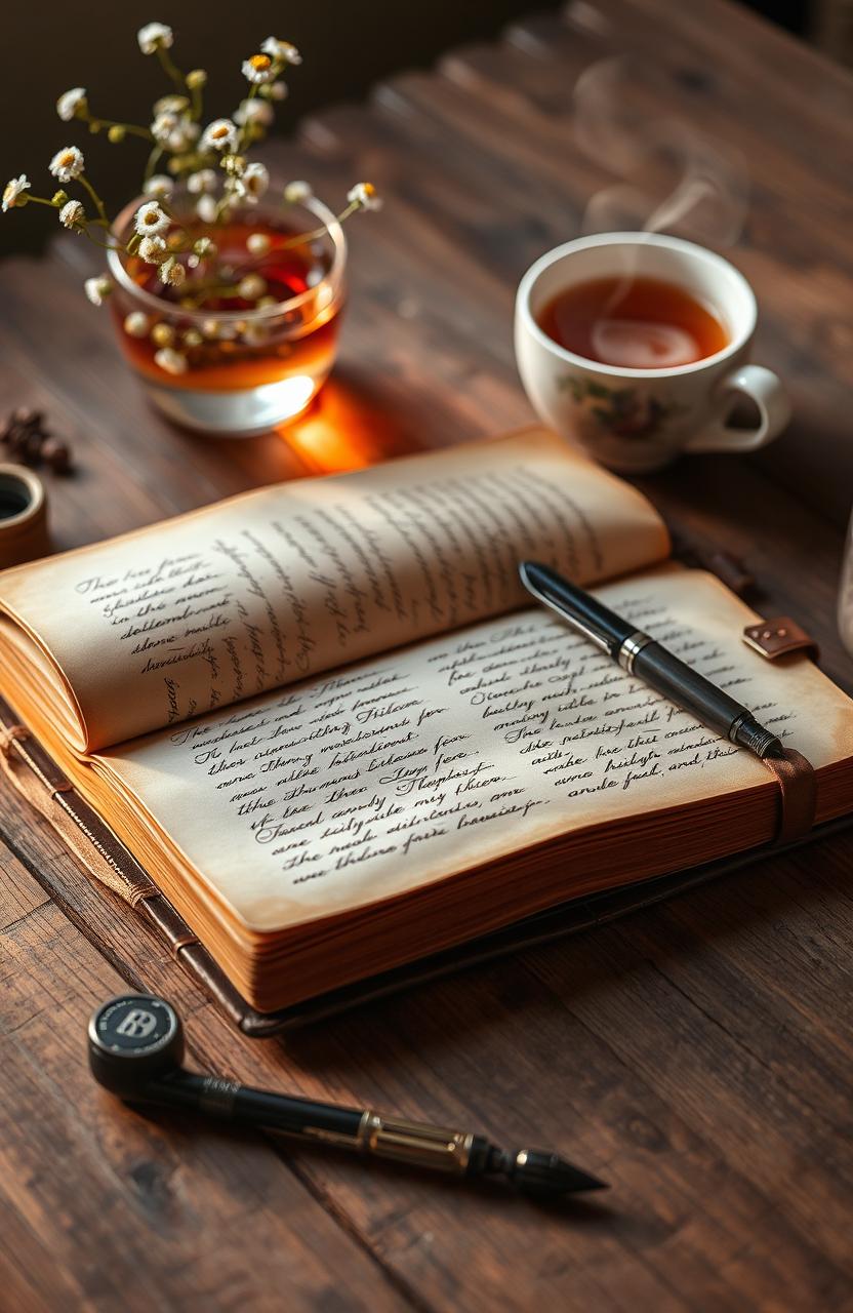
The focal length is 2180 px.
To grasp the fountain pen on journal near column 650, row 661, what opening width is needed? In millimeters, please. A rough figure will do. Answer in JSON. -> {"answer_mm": 13}
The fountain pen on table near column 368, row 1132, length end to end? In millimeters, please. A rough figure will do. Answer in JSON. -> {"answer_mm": 157}
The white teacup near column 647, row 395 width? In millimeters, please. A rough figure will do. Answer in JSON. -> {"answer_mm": 90}
